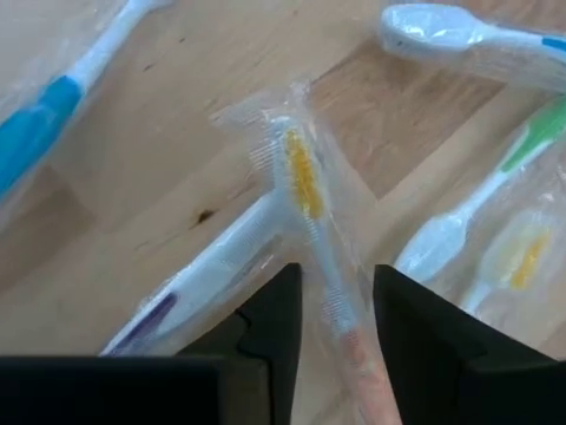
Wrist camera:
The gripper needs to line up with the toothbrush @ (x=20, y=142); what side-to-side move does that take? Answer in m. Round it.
0.08 m left
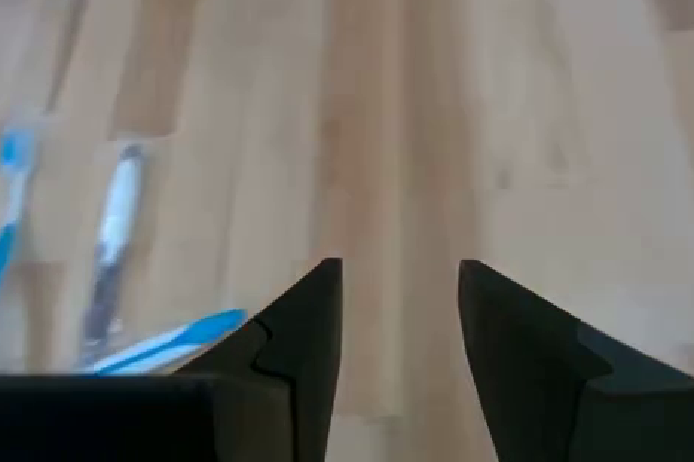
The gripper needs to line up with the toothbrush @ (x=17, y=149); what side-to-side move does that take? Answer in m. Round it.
0.23 m left
